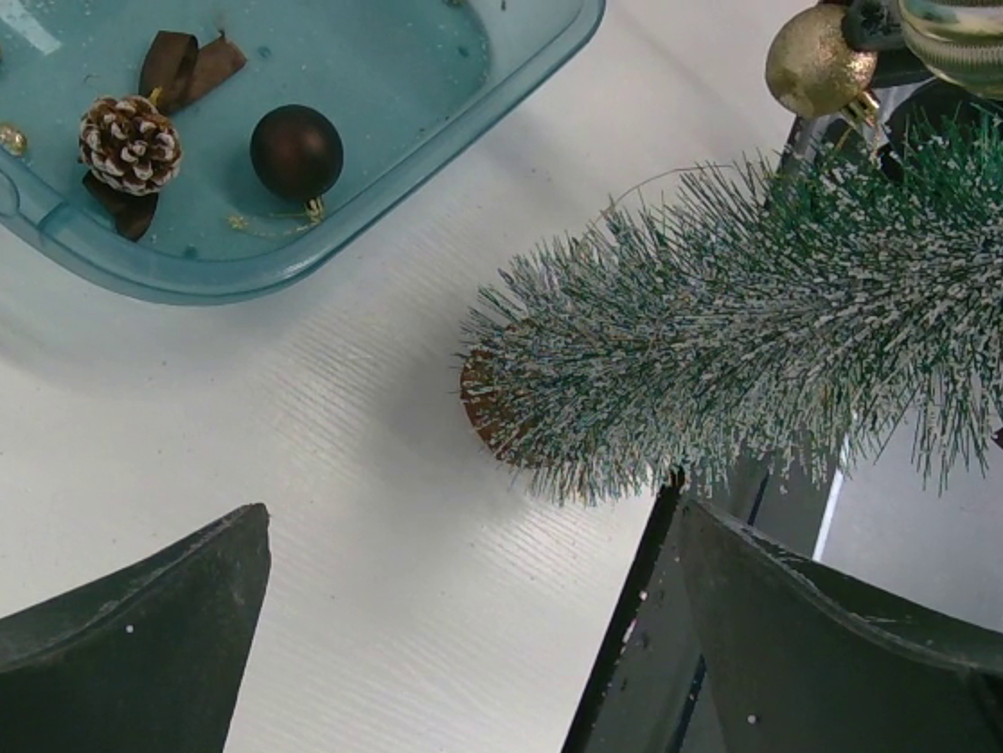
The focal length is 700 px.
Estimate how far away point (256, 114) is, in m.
0.390
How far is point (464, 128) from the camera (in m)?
0.346
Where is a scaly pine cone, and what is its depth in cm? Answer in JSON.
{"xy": [128, 144], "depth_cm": 32.1}
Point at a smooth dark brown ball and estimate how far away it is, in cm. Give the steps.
Pixel: (297, 151)
Opposite edges: (296, 105), (296, 202)
Apparent size = 202 − 105 = 97 px
Real size ≈ 4.7 cm
Distance from the camera = focal length × real size ÷ apparent size = 700 × 4.7 ÷ 97 = 33.9 cm
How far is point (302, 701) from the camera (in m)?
0.334
